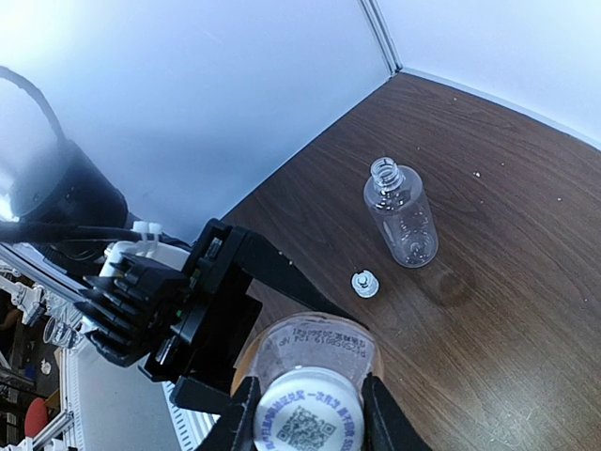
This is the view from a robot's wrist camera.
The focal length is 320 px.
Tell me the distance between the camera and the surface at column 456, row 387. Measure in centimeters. 30.6
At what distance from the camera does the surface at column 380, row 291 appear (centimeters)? 42.8
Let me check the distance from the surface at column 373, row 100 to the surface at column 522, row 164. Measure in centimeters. 38.6
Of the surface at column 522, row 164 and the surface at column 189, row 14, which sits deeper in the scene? surface at column 189, row 14
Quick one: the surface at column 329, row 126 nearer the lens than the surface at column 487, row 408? No.
